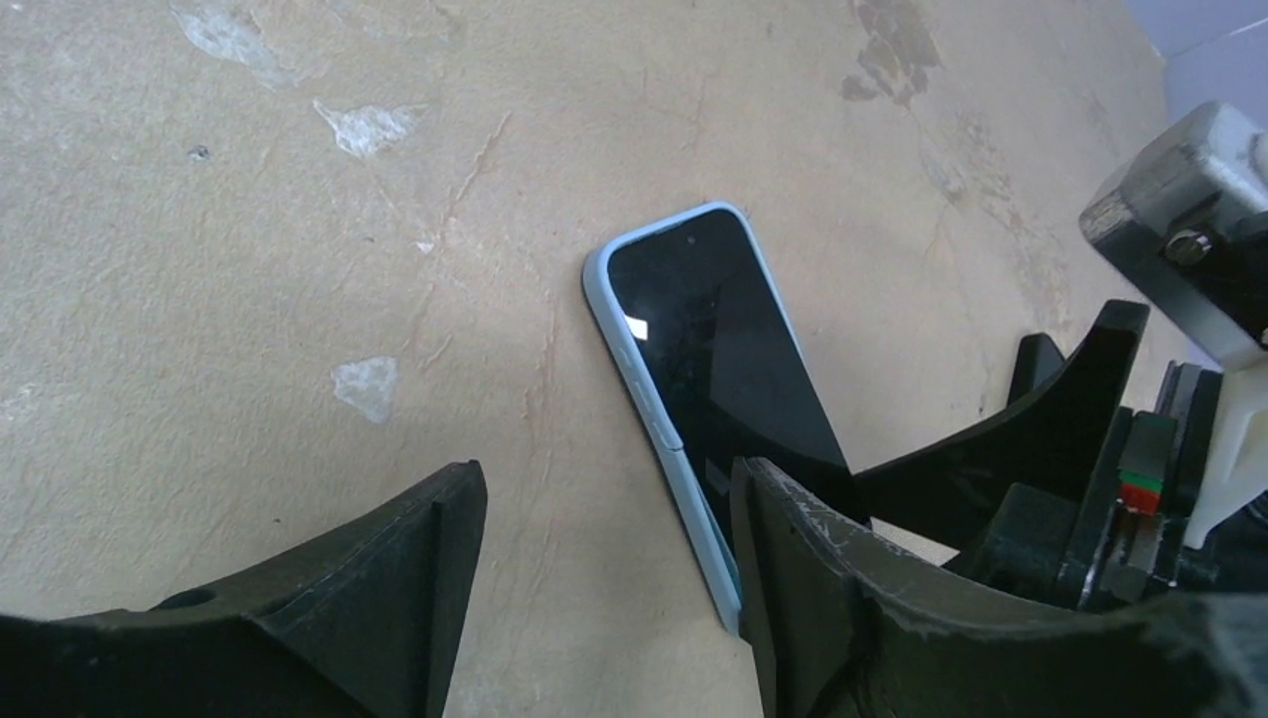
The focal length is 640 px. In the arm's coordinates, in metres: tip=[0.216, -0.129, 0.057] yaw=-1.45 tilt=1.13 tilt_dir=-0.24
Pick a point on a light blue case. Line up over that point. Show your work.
Light blue case: at (715, 557)
Going straight down, the gripper lands at: (514, 475)
Error right in the image ≈ 0.069 m
Error up in the image ≈ -0.027 m
Image right, in the arm's axes = (cos(yaw), sin(yaw)) = (cos(-1.45), sin(-1.45)) = (0.121, -0.993)
Image up, in the arm's axes = (-sin(yaw), cos(yaw)) = (0.993, 0.121)
Move = error right * image right + error up * image up = 0.069 * (0.121, -0.993) + (-0.027) * (0.993, 0.121) = (-0.018, -0.072) m
Target = tip + move = (0.216, -0.129) + (-0.018, -0.072) = (0.198, -0.201) m
Distance to move = sqrt((-0.018)^2 + (-0.072)^2) = 0.074 m
Lined up already (within 0.02 m)? 0.074 >= 0.02, so no
